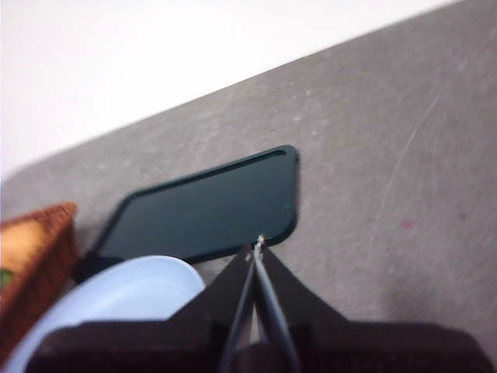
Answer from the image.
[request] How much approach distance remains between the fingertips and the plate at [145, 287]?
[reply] 17 centimeters
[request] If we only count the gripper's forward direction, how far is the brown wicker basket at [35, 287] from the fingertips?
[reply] 19 centimeters
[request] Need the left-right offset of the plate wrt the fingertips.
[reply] 10 centimeters to the left
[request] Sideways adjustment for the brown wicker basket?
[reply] 22 centimeters to the left
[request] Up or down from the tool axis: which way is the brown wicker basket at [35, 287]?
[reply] down
